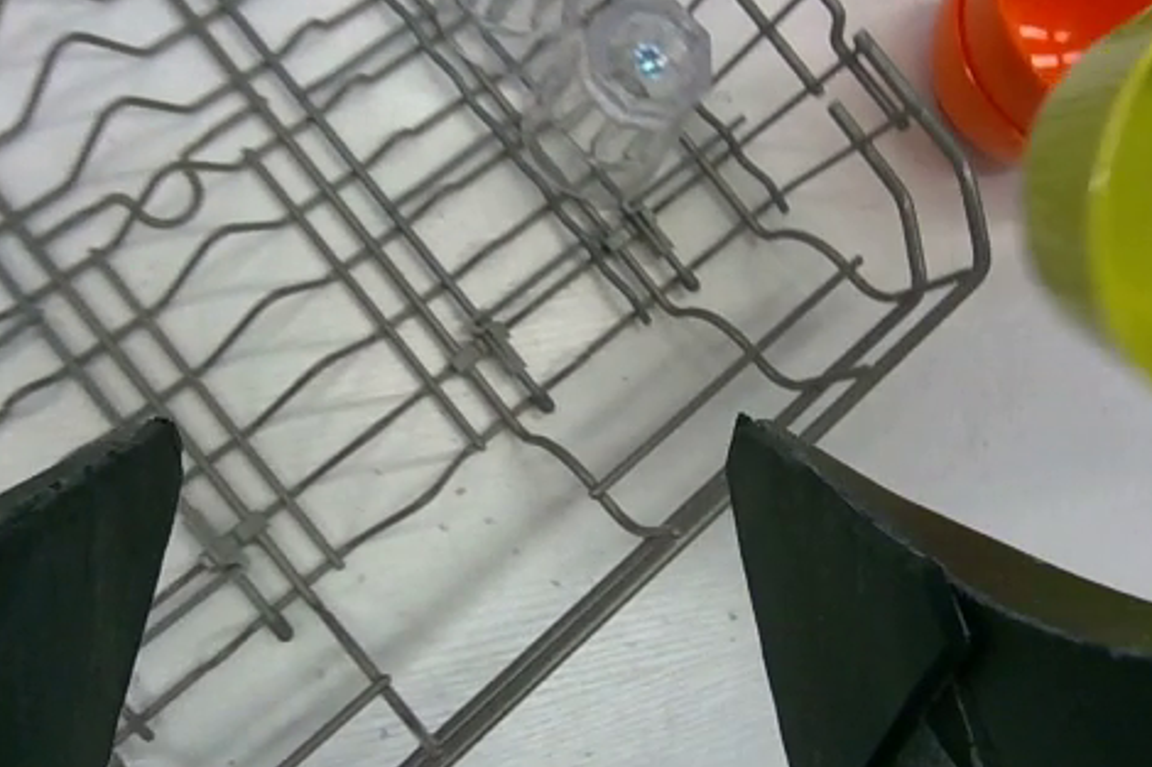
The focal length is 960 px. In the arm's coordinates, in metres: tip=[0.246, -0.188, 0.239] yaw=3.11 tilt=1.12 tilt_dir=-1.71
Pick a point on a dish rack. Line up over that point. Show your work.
Dish rack: at (99, 126)
Going straight down, the gripper lands at: (347, 555)
Offset right in the picture ≈ -0.097 m
Offset up in the picture ≈ 0.150 m
Picture right, in the arm's axes = (cos(yaw), sin(yaw)) = (cos(3.11), sin(3.11)) = (-1.000, 0.032)
Picture up, in the arm's axes = (-sin(yaw), cos(yaw)) = (-0.032, -1.000)
Move = offset right × picture right + offset up × picture up = -0.097 × (-1.000, 0.032) + 0.150 × (-0.032, -1.000) = (0.092, -0.153) m
New position = tip + move = (0.246, -0.188) + (0.092, -0.153) = (0.338, -0.341) m
Distance to move = √(0.092² + (-0.153)²) = 0.179 m
Already lined up (within 0.02 m)? 0.179 ≥ 0.02, so no
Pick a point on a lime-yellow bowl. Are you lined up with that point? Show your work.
Lime-yellow bowl: at (1150, 133)
Going straight down, the gripper lands at: (347, 555)
Offset right in the picture ≈ 0.185 m
Offset up in the picture ≈ 0.097 m
Picture right, in the arm's axes = (cos(yaw), sin(yaw)) = (cos(3.11), sin(3.11)) = (-1.000, 0.032)
Picture up, in the arm's axes = (-sin(yaw), cos(yaw)) = (-0.032, -1.000)
Move = offset right × picture right + offset up × picture up = 0.185 × (-1.000, 0.032) + 0.097 × (-0.032, -1.000) = (-0.188, -0.091) m
New position = tip + move = (0.246, -0.188) + (-0.188, -0.091) = (0.058, -0.279) m
Distance to move = √((-0.188)² + (-0.091)²) = 0.209 m
Lined up (within 0.02 m)? 0.209 ≥ 0.02, so no
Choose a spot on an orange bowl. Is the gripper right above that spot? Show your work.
Orange bowl: at (964, 101)
Going straight down, the gripper lands at: (347, 555)
Offset right in the picture ≈ 0.245 m
Offset up in the picture ≈ 0.184 m
Picture right, in the arm's axes = (cos(yaw), sin(yaw)) = (cos(3.11), sin(3.11)) = (-1.000, 0.032)
Picture up, in the arm's axes = (-sin(yaw), cos(yaw)) = (-0.032, -1.000)
Move = offset right × picture right + offset up × picture up = 0.245 × (-1.000, 0.032) + 0.184 × (-0.032, -1.000) = (-0.251, -0.176) m
New position = tip + move = (0.246, -0.188) + (-0.251, -0.176) = (-0.005, -0.364) m
Distance to move = √((-0.251)² + (-0.176)²) = 0.307 m
Lined up (within 0.02 m)? 0.307 ≥ 0.02, so no
